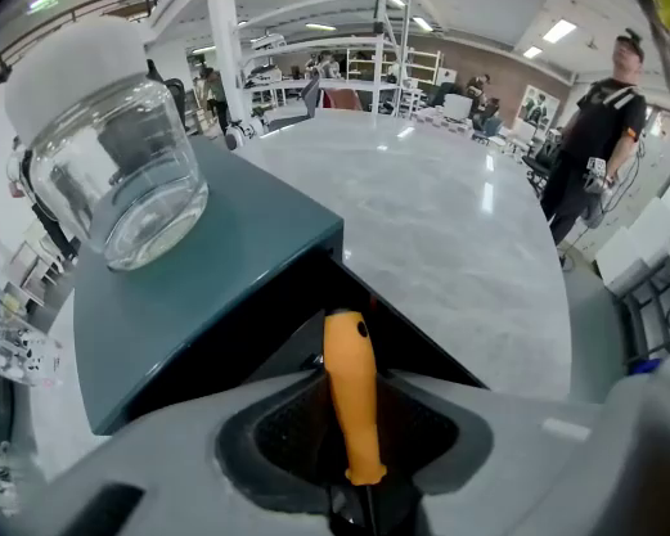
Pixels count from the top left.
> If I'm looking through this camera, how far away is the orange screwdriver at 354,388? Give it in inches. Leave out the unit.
3.4
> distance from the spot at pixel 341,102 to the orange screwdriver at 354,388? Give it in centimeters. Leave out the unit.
356.3
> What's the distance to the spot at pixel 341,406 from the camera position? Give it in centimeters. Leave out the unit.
8.4
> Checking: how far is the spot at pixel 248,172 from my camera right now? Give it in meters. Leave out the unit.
0.126
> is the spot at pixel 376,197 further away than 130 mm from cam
Yep.
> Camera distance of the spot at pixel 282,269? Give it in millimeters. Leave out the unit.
85
